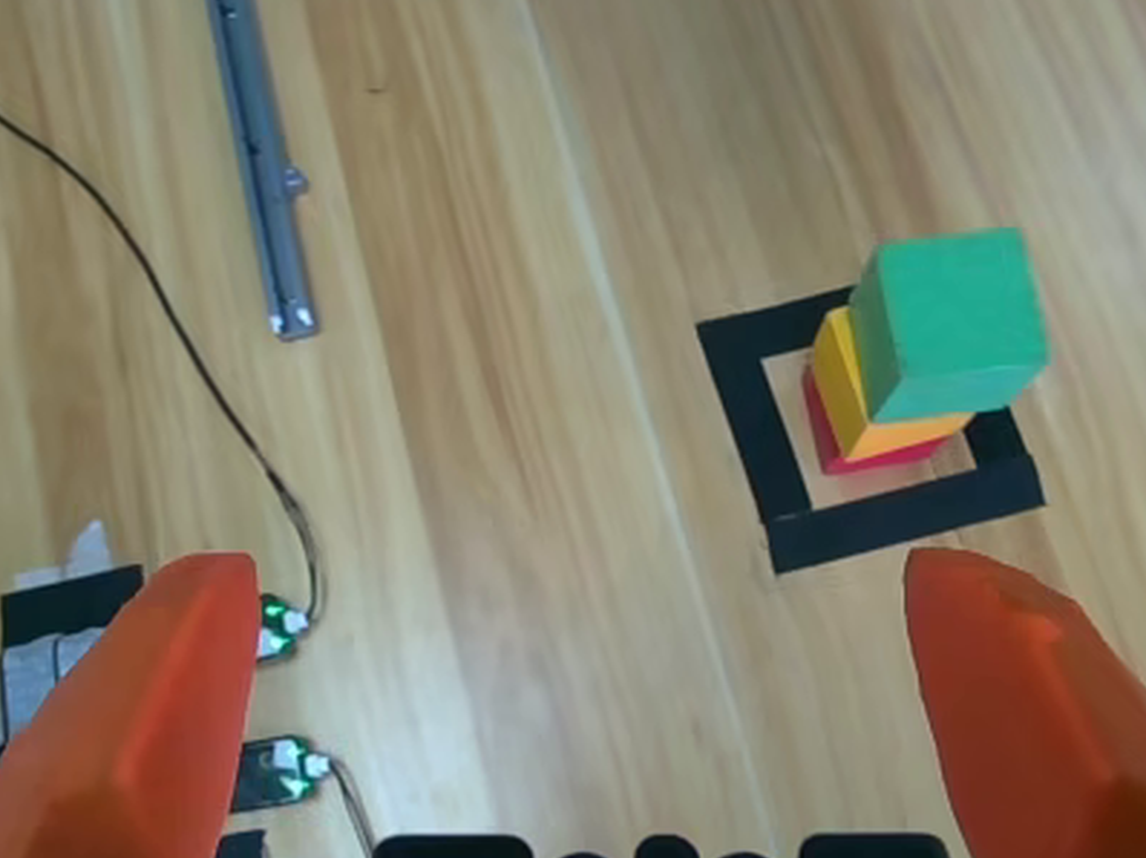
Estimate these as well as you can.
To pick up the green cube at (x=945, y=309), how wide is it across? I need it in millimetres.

50 millimetres.

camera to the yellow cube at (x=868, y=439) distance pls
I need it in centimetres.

35.9 centimetres.

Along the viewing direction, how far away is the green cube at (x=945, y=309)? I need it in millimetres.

305 millimetres.

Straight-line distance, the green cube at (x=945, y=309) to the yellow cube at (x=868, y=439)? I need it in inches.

2.5 inches.

